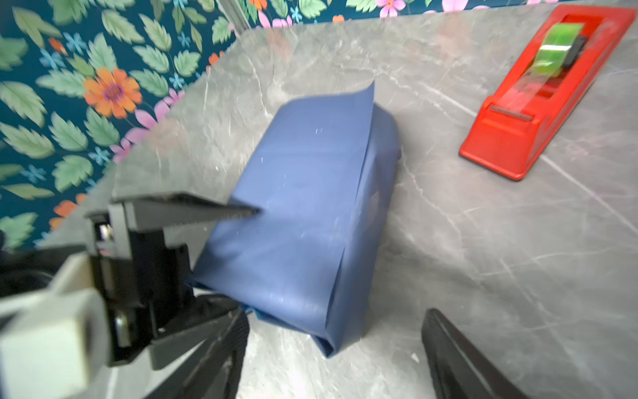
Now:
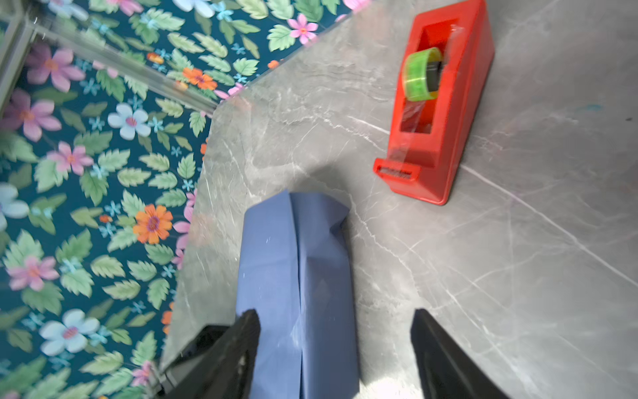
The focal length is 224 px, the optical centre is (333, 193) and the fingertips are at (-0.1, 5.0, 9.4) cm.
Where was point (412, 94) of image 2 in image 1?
[540, 61]
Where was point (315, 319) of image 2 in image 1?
[362, 226]
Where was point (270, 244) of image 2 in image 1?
[323, 135]
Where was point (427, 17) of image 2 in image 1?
[573, 9]
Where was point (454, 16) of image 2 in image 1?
[600, 16]
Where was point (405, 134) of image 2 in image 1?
[521, 93]
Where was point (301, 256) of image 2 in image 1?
[369, 152]
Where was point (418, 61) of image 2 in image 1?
[568, 31]
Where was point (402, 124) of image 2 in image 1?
[517, 86]
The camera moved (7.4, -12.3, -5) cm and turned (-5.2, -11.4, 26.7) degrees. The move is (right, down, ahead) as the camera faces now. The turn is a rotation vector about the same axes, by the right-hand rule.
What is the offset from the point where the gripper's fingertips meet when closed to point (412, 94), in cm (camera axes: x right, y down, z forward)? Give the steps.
Same point in image 1: (540, 61)
Lens distortion: small
With the camera's turn undone = (540, 61) rotated by (5.2, 11.4, -26.7) degrees = (543, -121)
Parallax in y = -121 - 94 = -215 px
Pixels from centre = -121 - 193 = -314 px
Depth = (focal length * move down - pixels from centre * move ahead) / parallax = (224 * (-12.3) - (-314) * (-5)) / (-215) = (-2755.2 - 1570) / (-215) = -4325.2 / (-215) = 20.1 cm
Right of the camera ≈ 7.0 cm
Down from the camera ≈ -8.3 cm
From the fingertips = (right, down, depth) - fingertips = (7.0, -8.3, 20.1) - (-0.1, 5.0, 9.4) = (7.1, -13.3, 10.7) cm
Between the fingers? no
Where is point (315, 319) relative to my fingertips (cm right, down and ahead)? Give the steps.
Same point in image 1: (362, 226)
Lens distortion: small
With the camera's turn undone = (362, 226) rotated by (5.2, 11.4, -26.7) degrees = (415, 179)
Parallax in y = 179 - 319 = -140 px
Pixels from centre = 179 - 193 = -14 px
Depth = (focal length * move down - pixels from centre * move ahead) / parallax = (224 * (-12.3) - (-14) * (-5)) / (-140) = (-2755.2 - 70) / (-140) = -2825.2 / (-140) = 20.2 cm
Right of the camera ≈ -1.7 cm
Down from the camera ≈ 10.8 cm
From the fingertips = (right, down, depth) - fingertips = (-1.7, 10.8, 20.2) - (-0.1, 5.0, 9.4) = (-1.6, 5.8, 10.8) cm
Between the fingers? no
